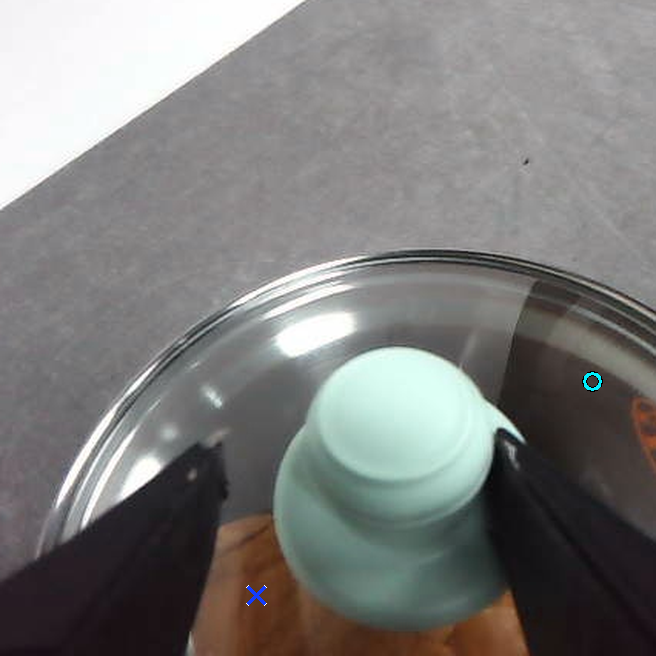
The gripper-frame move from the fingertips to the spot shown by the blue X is 2.1 centimetres left, 3.5 centimetres down and 0.4 centimetres forward.
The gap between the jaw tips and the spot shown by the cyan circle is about 7.4 centimetres.
